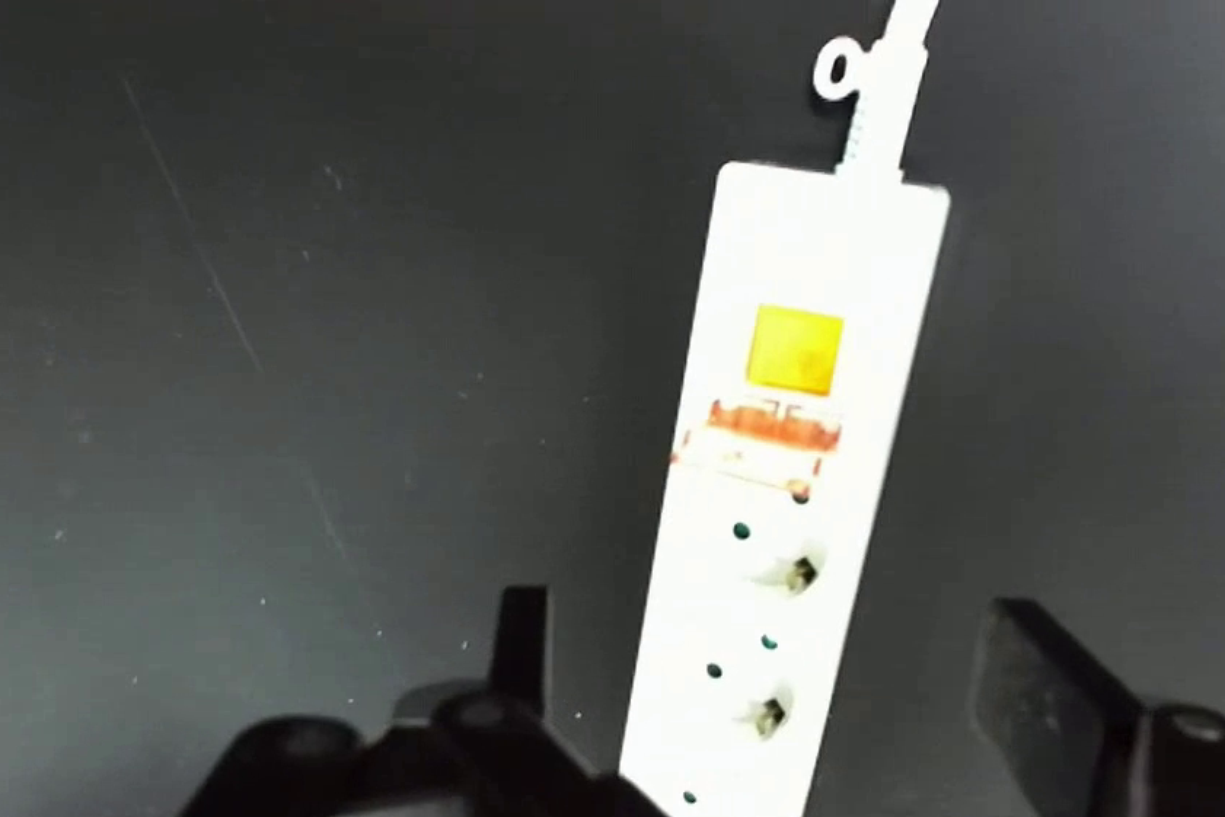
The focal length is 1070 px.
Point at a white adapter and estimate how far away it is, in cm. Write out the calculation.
Position in the image: (823, 238)
Edges: (681, 401), (889, 450)
Apparent size = √((889 - 681)² + (450 - 401)²) = 214 px
True size ≈ 5.5 cm
Distance from the camera = focal length · true size / apparent size = 1070 · 5.5 / 214 = 27.5 cm
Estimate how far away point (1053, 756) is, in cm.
14.1
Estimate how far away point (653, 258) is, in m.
0.30
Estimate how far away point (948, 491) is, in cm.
28.2
